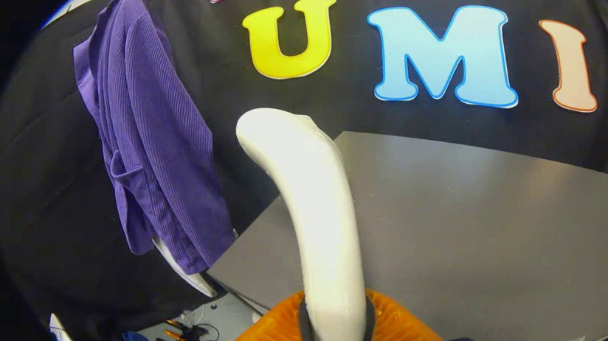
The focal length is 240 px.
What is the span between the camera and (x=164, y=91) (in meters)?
0.250

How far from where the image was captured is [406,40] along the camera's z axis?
0.452 metres

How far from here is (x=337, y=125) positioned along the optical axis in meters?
0.637

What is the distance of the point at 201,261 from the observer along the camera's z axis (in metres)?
0.327

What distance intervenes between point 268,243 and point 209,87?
0.792 m

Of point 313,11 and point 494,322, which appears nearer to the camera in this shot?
point 494,322

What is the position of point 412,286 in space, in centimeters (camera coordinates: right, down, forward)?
(7.1, 9.0, 13.4)

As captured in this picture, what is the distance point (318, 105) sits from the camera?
64.0 centimetres

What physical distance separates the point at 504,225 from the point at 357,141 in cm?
24.3

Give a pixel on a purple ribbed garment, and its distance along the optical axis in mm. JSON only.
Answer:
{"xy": [153, 135], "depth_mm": 252}

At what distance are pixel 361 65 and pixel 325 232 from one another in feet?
1.833

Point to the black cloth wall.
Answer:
[41,171]

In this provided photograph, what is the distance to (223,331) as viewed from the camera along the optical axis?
61.6 cm

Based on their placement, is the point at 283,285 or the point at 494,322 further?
the point at 283,285

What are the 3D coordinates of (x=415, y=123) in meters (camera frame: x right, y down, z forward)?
(0.262, -0.135, 0.525)

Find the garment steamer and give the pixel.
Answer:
(315,208)

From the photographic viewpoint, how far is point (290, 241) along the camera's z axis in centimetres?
19.5

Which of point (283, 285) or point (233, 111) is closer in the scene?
point (283, 285)

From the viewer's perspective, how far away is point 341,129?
2.087 ft

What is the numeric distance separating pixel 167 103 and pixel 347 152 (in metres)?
0.250
